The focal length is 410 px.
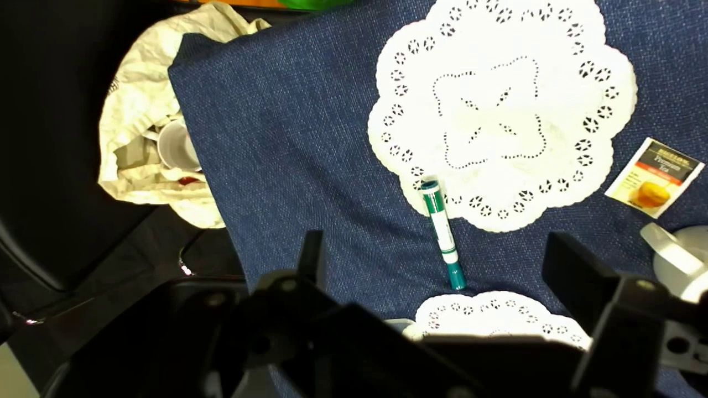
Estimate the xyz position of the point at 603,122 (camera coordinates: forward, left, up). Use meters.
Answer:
(0.381, -0.230, 0.072)

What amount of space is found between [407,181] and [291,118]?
0.15 meters

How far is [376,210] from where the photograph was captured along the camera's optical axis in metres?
0.48

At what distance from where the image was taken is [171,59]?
601 millimetres

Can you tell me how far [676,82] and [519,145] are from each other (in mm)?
137

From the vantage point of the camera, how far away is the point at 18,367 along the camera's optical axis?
1874mm

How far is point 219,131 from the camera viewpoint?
1.618 feet

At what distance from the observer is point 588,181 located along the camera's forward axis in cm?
40.3

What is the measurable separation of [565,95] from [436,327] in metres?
0.31

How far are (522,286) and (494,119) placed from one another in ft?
0.64

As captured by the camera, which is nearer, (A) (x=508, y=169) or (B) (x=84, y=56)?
(A) (x=508, y=169)

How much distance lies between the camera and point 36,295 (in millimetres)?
1646

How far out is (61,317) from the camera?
6.012 feet

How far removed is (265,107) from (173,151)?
22.7 cm

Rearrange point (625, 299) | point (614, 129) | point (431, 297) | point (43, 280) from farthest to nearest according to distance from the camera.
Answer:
point (43, 280), point (431, 297), point (614, 129), point (625, 299)

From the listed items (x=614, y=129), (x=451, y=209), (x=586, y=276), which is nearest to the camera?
(x=586, y=276)

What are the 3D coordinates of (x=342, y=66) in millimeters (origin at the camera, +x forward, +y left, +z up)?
(428, 16, 141)

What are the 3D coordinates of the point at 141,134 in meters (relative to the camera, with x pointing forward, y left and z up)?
(0.622, 0.331, 0.101)

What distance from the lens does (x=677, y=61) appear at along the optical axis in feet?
1.16

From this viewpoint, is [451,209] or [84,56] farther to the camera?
[84,56]

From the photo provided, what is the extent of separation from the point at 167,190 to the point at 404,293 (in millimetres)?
406

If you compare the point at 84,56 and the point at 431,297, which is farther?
the point at 84,56

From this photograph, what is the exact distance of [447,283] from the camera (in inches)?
19.33
